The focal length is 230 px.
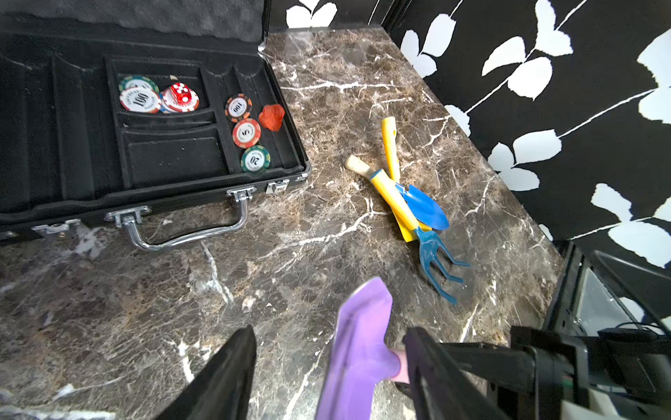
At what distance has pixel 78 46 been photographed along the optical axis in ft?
0.858

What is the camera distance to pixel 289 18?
499mm

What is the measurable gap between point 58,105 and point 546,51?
0.813 metres

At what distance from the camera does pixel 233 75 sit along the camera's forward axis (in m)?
0.350

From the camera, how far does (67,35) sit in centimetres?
25.4

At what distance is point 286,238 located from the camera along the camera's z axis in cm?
30.5

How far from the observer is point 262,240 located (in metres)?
0.292

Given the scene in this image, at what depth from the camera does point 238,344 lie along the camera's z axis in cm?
8.2

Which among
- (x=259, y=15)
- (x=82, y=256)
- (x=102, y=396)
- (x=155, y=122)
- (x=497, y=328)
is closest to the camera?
(x=102, y=396)

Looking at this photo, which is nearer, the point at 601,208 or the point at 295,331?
the point at 295,331

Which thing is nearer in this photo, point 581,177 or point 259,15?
point 259,15

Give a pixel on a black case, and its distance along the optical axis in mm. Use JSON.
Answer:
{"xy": [170, 160], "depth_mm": 277}

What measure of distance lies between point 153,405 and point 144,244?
0.131 m

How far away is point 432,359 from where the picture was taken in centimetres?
7.3

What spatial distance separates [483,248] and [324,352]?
1.182ft

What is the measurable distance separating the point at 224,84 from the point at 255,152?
0.121 metres

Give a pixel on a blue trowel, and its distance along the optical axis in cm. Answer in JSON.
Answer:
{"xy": [423, 207], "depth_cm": 40.2}

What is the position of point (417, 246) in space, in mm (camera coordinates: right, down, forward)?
(146, 66, 389)

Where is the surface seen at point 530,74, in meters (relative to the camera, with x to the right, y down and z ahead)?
(0.454, -0.274, 0.530)
